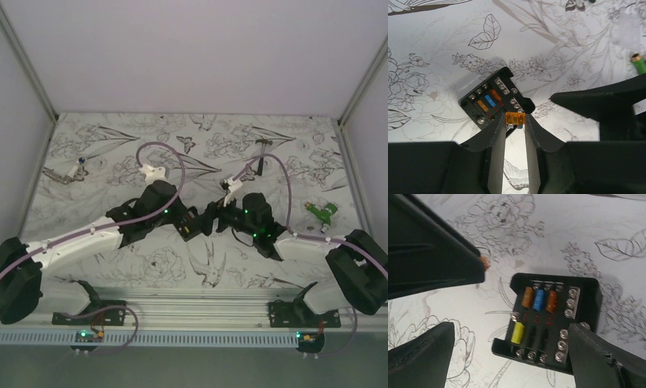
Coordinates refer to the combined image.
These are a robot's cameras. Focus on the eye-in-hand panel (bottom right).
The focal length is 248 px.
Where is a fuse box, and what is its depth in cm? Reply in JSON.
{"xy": [550, 320], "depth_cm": 22.9}
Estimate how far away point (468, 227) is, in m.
0.364
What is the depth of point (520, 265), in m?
0.298
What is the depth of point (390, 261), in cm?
13.0
